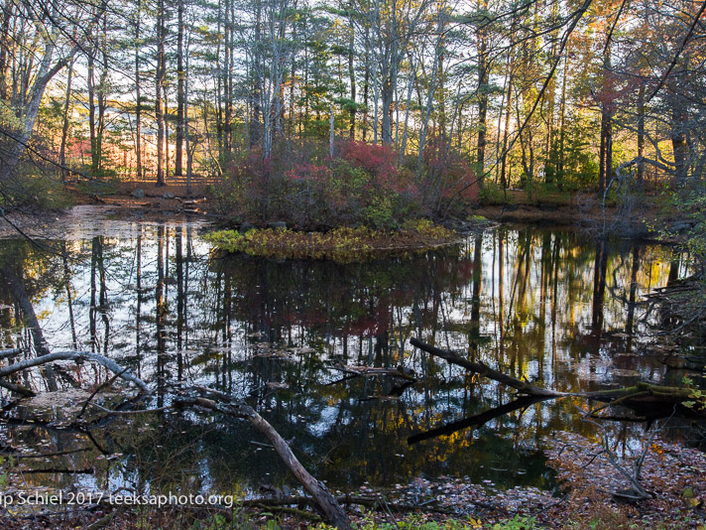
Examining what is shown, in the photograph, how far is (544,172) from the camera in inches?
1482

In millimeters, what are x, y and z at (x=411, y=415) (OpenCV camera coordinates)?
(699, 1782, 6656)

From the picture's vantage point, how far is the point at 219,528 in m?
3.13

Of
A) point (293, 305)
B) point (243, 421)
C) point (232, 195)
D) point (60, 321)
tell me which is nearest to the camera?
point (243, 421)

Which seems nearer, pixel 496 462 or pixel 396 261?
pixel 496 462

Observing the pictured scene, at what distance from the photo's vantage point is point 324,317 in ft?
36.1

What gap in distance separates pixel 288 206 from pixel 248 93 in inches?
522

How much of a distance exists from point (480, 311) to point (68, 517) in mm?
9715

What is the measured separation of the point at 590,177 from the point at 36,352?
3506cm

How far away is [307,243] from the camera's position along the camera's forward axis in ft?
65.4

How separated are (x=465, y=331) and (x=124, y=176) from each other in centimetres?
3246

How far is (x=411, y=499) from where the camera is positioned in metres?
4.76

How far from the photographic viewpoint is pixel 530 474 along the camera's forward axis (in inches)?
209

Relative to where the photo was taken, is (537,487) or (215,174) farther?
(215,174)

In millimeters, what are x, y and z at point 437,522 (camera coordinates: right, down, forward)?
(653, 1985, 4330)

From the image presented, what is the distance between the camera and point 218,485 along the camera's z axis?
4.78 meters

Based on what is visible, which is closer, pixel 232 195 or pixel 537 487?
pixel 537 487

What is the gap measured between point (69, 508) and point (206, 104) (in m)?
39.3

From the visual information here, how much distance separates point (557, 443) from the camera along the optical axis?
590 centimetres

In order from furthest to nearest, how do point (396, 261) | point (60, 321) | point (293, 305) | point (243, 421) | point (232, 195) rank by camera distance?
point (232, 195) → point (396, 261) → point (293, 305) → point (60, 321) → point (243, 421)

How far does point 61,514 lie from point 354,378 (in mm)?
4550

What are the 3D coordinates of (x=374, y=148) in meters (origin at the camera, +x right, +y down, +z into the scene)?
(0.78, -4.27, 20.50)

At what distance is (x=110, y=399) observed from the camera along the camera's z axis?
21.1ft
